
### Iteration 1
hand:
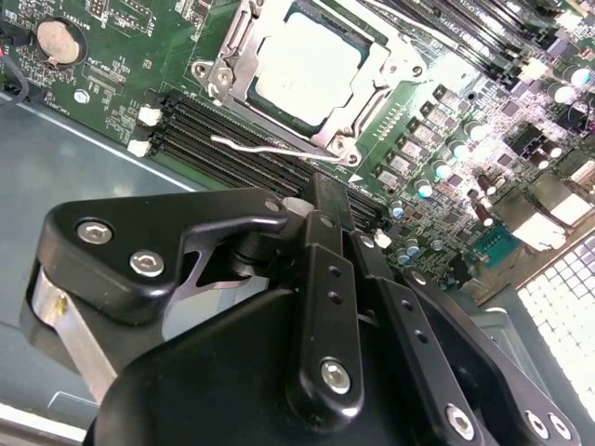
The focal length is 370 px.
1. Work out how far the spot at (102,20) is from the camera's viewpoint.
179 mm
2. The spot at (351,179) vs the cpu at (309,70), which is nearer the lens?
The cpu at (309,70)

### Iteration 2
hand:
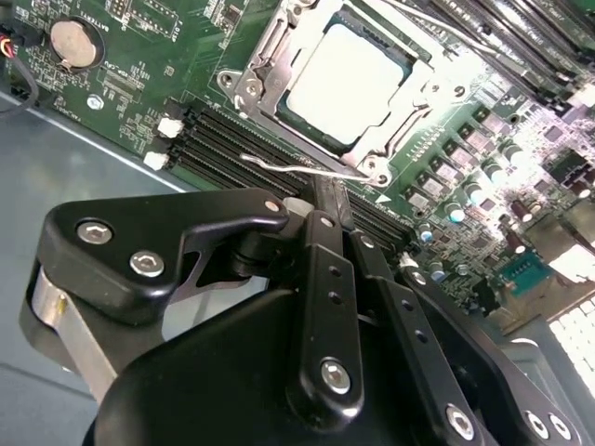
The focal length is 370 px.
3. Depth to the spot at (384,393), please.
72 mm
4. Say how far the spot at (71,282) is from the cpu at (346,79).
137 mm
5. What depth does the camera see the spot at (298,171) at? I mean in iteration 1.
215 mm

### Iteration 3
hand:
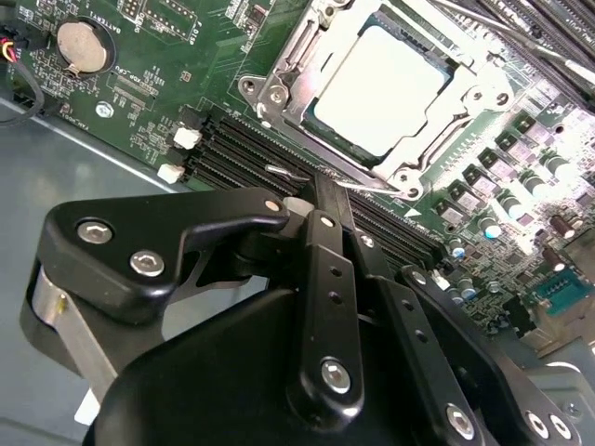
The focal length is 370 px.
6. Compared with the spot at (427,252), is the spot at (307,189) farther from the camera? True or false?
False
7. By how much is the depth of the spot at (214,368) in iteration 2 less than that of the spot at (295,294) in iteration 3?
26 mm
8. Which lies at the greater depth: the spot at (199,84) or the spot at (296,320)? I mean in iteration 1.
The spot at (199,84)
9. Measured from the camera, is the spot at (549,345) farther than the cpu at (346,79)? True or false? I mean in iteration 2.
True
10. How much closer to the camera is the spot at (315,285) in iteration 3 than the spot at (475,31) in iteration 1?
85 mm
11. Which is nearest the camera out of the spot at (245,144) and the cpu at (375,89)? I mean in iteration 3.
The cpu at (375,89)
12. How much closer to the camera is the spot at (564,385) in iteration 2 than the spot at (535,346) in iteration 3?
27 mm
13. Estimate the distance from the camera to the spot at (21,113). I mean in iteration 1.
195 mm
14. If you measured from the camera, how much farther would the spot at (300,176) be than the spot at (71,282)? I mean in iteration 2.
130 mm
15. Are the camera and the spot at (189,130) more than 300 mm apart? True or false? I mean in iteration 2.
False
